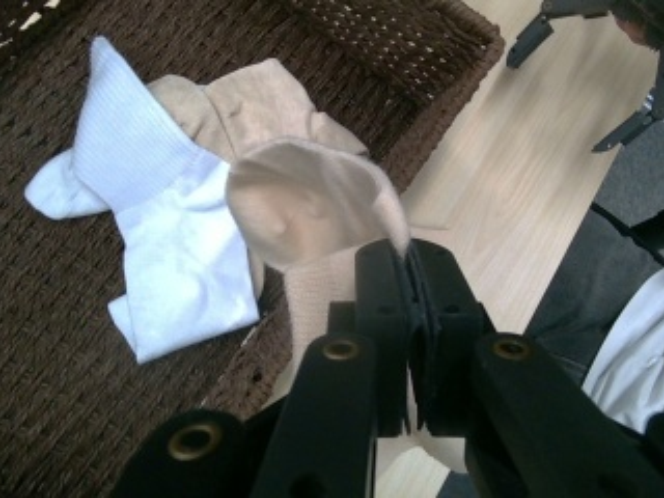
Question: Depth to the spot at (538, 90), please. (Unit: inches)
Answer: Around 15.6 in.

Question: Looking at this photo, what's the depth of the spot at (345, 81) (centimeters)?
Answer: That's 35.4 cm.

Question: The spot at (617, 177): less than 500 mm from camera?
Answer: No

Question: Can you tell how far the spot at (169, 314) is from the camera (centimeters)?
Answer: The spot at (169, 314) sits about 29.3 cm away.

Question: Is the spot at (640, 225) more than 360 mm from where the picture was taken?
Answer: Yes

